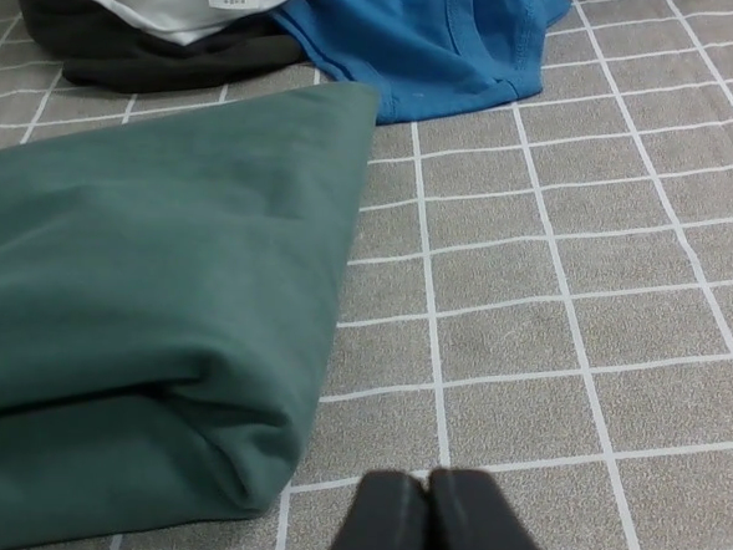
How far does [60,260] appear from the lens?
355mm

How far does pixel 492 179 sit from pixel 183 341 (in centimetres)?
20.2

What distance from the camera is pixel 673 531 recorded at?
31.2 centimetres

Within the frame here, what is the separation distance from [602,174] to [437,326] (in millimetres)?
123

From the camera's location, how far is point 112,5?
1.946 feet

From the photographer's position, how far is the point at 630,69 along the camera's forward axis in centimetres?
55.4

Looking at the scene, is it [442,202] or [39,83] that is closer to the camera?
[442,202]

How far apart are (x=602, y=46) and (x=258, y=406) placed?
33.3cm

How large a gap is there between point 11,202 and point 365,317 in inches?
5.28

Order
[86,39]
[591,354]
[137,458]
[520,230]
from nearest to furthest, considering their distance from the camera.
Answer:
1. [137,458]
2. [591,354]
3. [520,230]
4. [86,39]

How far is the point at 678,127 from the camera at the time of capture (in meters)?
0.499

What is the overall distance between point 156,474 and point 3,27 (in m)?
0.473

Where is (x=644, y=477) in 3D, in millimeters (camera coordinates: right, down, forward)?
(81, 59, 330)

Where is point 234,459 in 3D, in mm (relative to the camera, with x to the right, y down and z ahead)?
(-37, 52, 321)

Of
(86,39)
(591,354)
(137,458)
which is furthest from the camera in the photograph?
(86,39)

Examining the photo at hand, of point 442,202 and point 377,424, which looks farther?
point 442,202

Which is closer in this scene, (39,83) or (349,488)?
(349,488)

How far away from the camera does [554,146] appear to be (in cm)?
49.8

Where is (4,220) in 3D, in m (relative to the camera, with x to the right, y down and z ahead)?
(-0.128, -0.019, 0.402)

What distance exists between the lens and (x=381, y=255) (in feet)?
1.447

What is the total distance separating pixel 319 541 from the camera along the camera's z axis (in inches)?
12.69

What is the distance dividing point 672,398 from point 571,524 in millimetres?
62

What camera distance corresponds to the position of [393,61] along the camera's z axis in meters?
0.562
